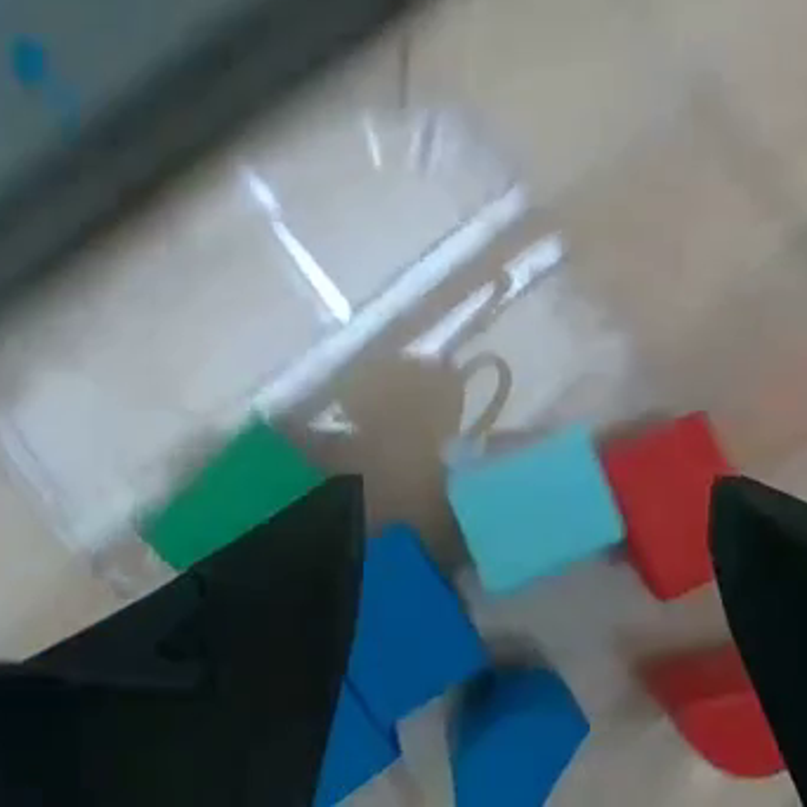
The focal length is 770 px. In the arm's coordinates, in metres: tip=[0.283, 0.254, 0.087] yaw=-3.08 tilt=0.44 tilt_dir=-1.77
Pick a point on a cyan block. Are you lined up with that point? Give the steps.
Cyan block: at (534, 513)
Going straight down, the gripper lands at: (470, 493)
Gap right in the image ~ 0.016 m
Gap up in the image ~ -0.005 m
Image right, in the arm's axes = (cos(yaw), sin(yaw)) = (cos(-3.08), sin(-3.08)) = (-0.998, -0.062)
Image up, in the arm's axes = (-sin(yaw), cos(yaw)) = (0.062, -0.998)
Move = gap right * image right + gap up * image up = 0.016 * (-0.998, -0.062) + (-0.005) * (0.062, -0.998) = (-0.016, 0.004) m
New position = tip + move = (0.283, 0.254) + (-0.016, 0.004) = (0.267, 0.258) m
Length of the move = sqrt((-0.016)**2 + 0.004**2) = 0.016 m
Lined up (within 0.02 m)? 0.016 < 0.02, so yes
